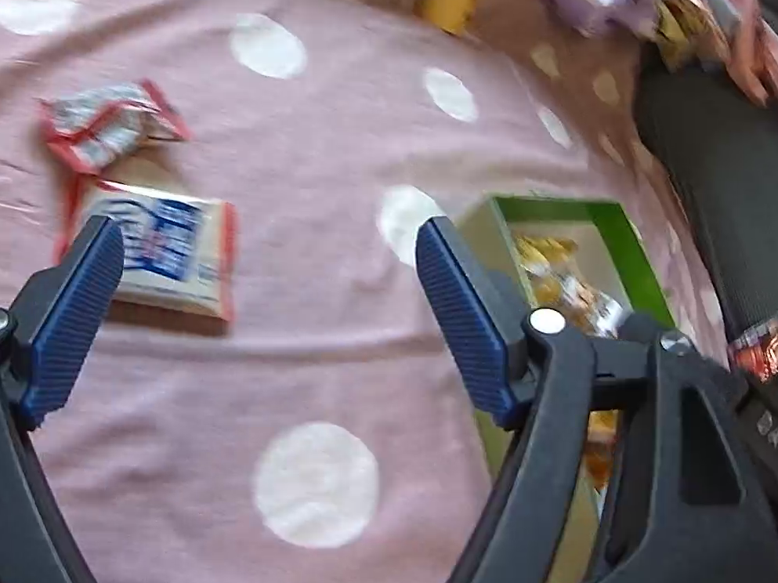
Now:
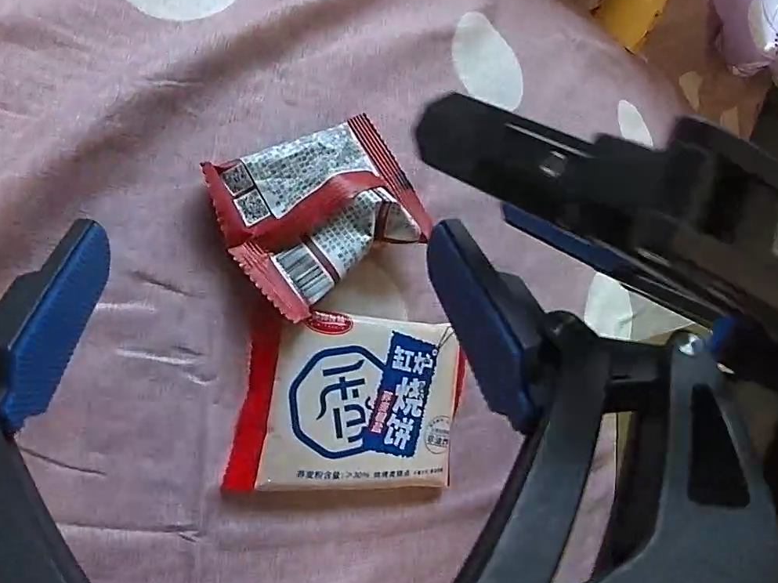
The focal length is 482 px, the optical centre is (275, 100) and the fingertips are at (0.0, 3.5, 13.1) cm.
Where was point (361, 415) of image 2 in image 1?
[137, 244]
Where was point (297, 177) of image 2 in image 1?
[93, 106]
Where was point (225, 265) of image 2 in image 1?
[50, 156]
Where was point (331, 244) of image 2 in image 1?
[109, 136]
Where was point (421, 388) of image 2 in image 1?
[186, 235]
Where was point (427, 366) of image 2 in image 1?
[191, 221]
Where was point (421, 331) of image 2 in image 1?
[190, 200]
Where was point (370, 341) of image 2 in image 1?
[143, 199]
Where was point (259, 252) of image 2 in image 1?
[68, 146]
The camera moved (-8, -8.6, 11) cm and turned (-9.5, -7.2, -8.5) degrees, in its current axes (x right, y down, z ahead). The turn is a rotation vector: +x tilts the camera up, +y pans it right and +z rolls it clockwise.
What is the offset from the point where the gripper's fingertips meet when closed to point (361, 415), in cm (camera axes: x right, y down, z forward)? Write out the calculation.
Match in image 1: (137, 244)
Lens distortion: too large to triangulate
Estimated depth: about 14.3 cm
Right of the camera: about 3.1 cm
Down from the camera: about 11.3 cm
From the fingertips = (right, down, depth) - fingertips = (3.1, 11.3, 14.3) - (0.0, 3.5, 13.1) = (3.1, 7.8, 1.2) cm
Between the fingers? no
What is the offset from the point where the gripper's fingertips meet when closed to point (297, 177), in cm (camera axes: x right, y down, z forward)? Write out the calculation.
Match in image 1: (93, 106)
Lens distortion: small
Corrected for the turn = (93, 106) rotated by (9.5, 7.2, 8.5) degrees = (164, 5)
Disparity in y = 5 - 177 = -172 px
Pixels from centre = 5 - 100 = -95 px
Depth = (focal length * move down - pixels from centre * move ahead) / disparity = (482 * (-8.6) - (-95) * 11) / (-172) = (-4145.2 - (-1045)) / (-172) = -3100.2 / (-172) = 18.0 cm
Right of the camera = (x - centre x) * depth / focal length = (297 - 275) * 18.0 / 482 = 0.8 cm
Down from the camera = (y - centre y) * depth / focal length = (177 - 100) * 18.0 / 482 = 2.9 cm
From the fingertips = (right, down, depth) - fingertips = (0.8, 2.9, 18.0) - (0.0, 3.5, 13.1) = (0.8, -0.6, 4.9) cm
Between the fingers? no
